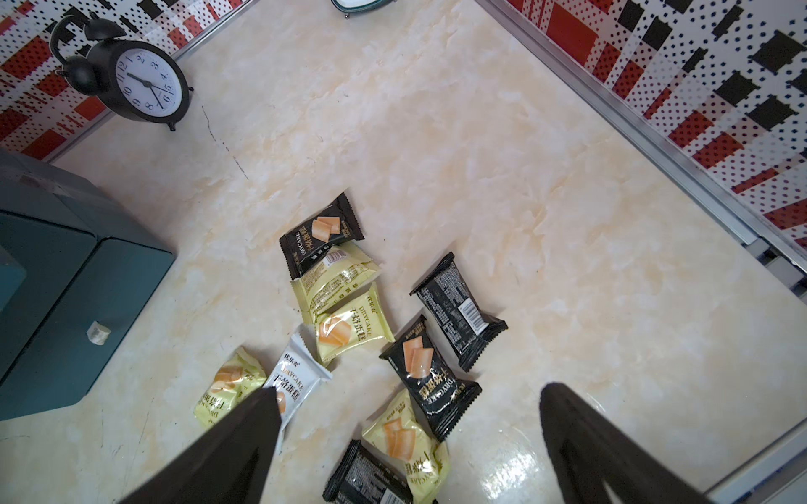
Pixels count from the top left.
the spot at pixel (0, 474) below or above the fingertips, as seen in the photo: below
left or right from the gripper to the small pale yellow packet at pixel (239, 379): left
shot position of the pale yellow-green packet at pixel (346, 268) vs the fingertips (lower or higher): higher
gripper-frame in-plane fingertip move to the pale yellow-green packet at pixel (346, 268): left: 59mm, down: 50mm
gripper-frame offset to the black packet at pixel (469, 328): right: 53mm, down: 77mm, forward: 125mm
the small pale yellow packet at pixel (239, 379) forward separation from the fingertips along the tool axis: 124mm
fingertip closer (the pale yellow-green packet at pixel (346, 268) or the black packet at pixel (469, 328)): the black packet
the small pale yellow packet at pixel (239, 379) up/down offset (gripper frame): down: 136mm
